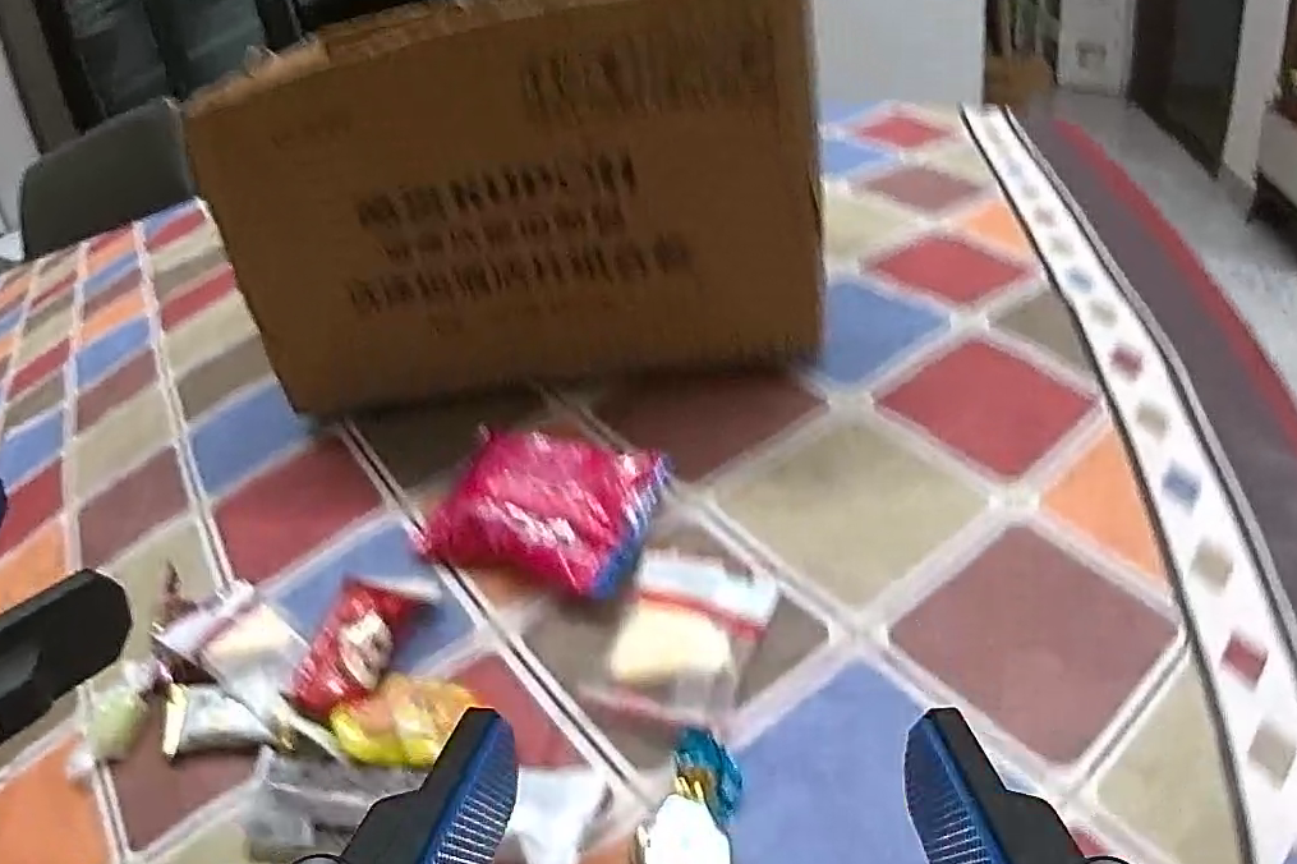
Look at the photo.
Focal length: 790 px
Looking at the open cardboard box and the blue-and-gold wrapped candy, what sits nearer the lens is the blue-and-gold wrapped candy.
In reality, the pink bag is 1.9 in wide.
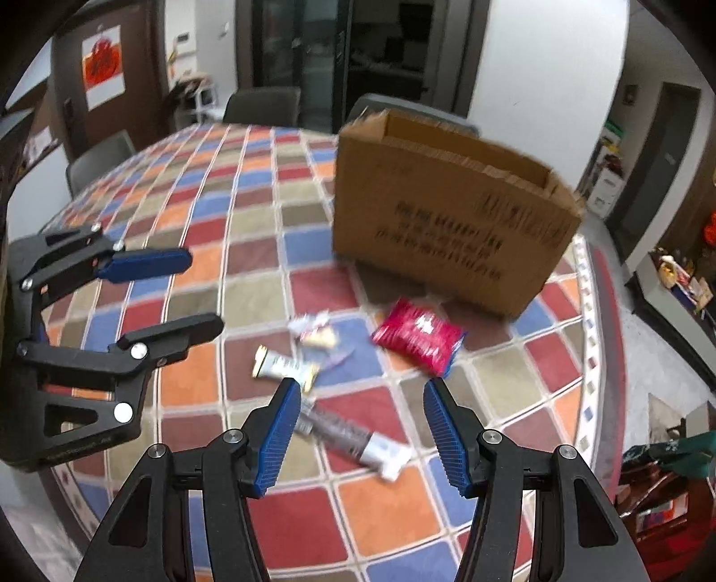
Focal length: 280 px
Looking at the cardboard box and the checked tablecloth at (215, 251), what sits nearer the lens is the cardboard box.
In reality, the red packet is 2.0 in wide.
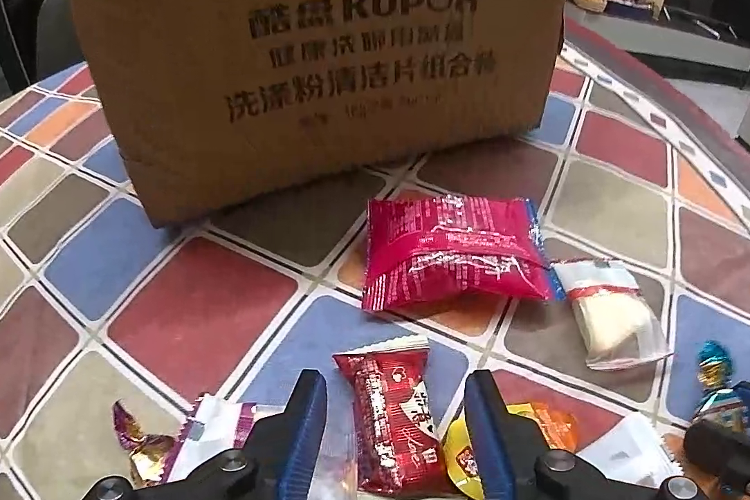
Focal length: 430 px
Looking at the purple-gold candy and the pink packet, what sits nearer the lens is the purple-gold candy.
